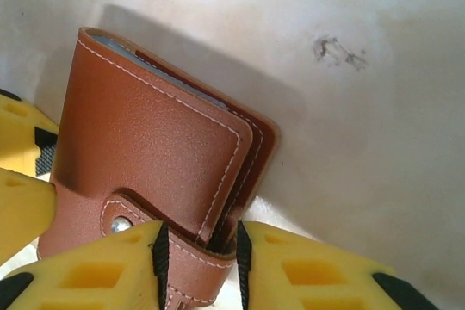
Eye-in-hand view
4 cm forward along the gripper axis — would that still leave it short of the brown card holder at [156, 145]? No.
Is the brown card holder located at the right of the gripper, in this picture? No.
